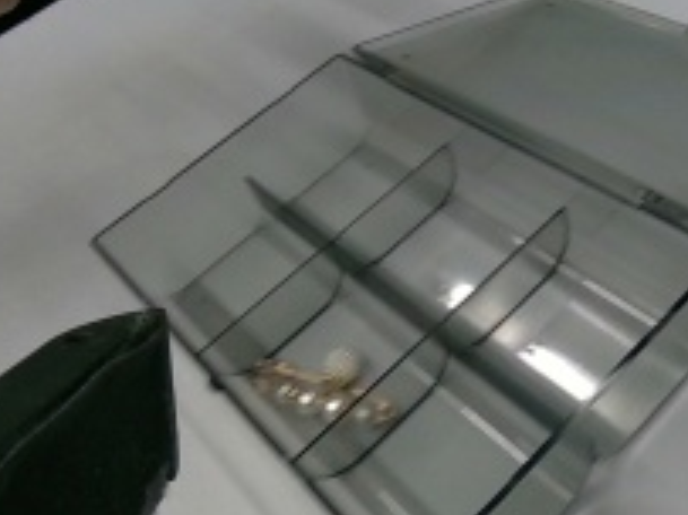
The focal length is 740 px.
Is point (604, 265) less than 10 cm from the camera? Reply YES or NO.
NO.
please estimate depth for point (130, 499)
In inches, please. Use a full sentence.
Along the camera's viewing axis, point (130, 499) is 3.2 in out.
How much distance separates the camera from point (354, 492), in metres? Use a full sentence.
The distance from the camera to point (354, 492) is 0.232 m.
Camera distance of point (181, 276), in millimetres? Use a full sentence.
From where the picture was taken, point (181, 276) is about 310 mm away.
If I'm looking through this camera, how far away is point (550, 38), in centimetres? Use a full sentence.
From the viewpoint of this photo, point (550, 38) is 34.1 cm away.
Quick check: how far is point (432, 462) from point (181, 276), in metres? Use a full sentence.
The vector from point (432, 462) to point (181, 276) has a length of 0.136 m.
